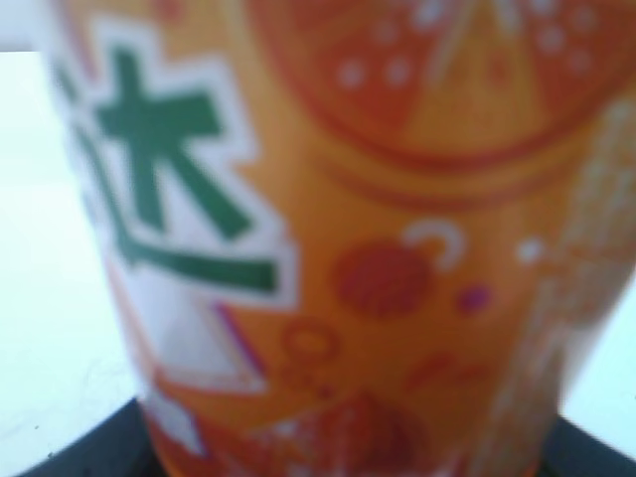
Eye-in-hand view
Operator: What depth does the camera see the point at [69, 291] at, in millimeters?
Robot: Approximately 227 mm.
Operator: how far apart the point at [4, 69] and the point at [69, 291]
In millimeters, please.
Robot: Approximately 396 mm.
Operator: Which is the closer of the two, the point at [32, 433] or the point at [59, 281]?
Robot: The point at [32, 433].
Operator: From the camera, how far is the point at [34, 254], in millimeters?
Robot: Approximately 251 mm.
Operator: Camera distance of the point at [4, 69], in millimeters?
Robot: Approximately 506 mm.
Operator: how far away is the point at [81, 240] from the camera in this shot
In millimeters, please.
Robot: Approximately 259 mm.
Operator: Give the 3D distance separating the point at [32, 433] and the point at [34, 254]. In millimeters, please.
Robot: Approximately 111 mm.
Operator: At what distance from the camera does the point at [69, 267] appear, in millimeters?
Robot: Approximately 241 mm.
